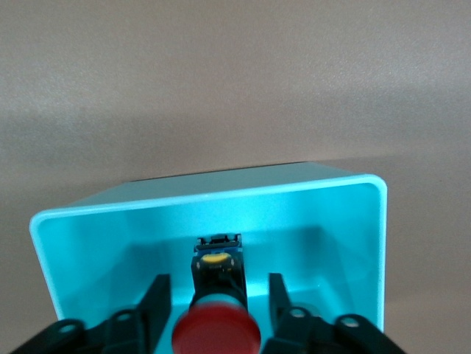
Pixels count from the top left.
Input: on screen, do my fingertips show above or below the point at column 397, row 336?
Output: The fingertips appear above the point at column 397, row 336 in the picture.
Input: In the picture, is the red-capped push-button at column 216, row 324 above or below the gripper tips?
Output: In the picture, the red-capped push-button at column 216, row 324 is below the gripper tips.
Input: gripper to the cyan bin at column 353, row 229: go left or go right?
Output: Should be right.
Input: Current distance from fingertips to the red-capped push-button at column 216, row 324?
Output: I estimate 5.3 centimetres.
